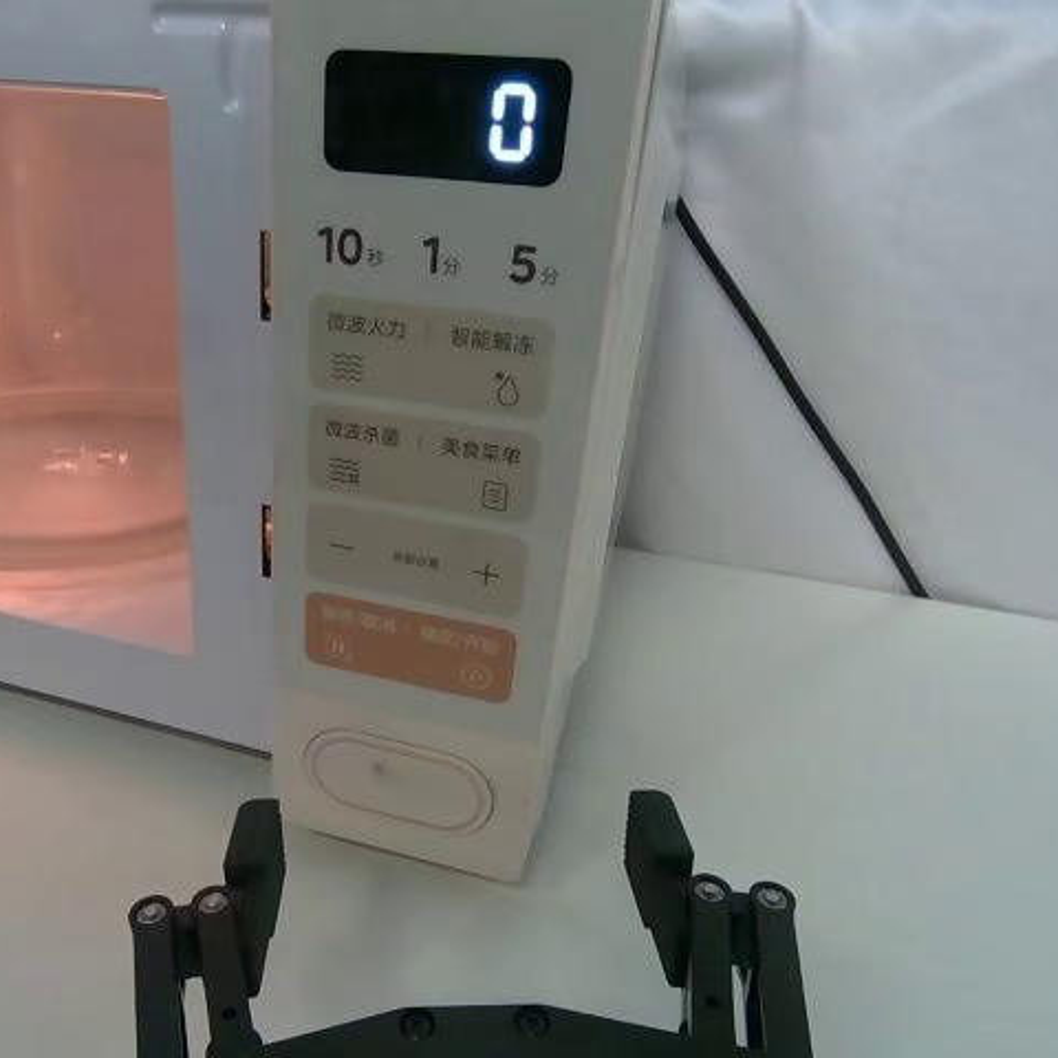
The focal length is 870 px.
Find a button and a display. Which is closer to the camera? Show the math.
Button: at (395, 781), depth ≈ 25.2 cm
Display: at (448, 115), depth ≈ 17.9 cm
Comparison: 17.9 < 25.2
Answer: display
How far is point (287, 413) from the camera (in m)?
0.216
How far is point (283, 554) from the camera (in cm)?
23.2
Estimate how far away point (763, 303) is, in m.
0.439
